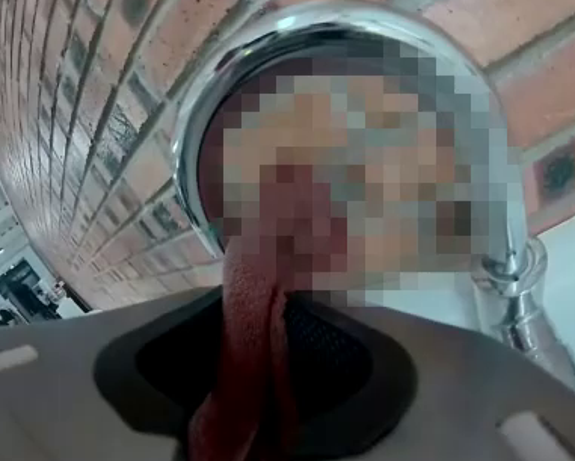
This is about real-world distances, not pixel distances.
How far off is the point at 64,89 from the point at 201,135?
1.159ft

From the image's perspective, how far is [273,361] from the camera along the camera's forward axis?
0.097m

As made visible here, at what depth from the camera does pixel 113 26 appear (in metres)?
0.125

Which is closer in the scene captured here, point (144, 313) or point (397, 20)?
point (397, 20)

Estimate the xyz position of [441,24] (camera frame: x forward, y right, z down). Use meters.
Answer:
(0.082, 0.091, -0.107)

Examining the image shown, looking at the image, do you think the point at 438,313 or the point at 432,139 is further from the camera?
the point at 438,313

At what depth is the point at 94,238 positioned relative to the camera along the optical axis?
1.663 ft

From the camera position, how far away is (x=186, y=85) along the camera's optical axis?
0.152 metres

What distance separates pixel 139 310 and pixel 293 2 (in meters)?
0.177

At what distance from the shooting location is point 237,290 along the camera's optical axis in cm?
9.8

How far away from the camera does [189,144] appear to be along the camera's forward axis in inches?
3.12

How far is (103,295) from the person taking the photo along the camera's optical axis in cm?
110.6

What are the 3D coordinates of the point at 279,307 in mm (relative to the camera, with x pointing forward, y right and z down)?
(102, -3, 34)

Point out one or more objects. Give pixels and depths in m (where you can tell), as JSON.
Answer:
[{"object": "cloth", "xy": [249, 366], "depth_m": 0.093}, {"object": "faucet", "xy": [281, 56]}]

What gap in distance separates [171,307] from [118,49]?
0.242 metres

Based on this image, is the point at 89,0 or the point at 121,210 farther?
the point at 121,210

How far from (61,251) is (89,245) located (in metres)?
0.935

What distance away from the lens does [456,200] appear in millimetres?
153
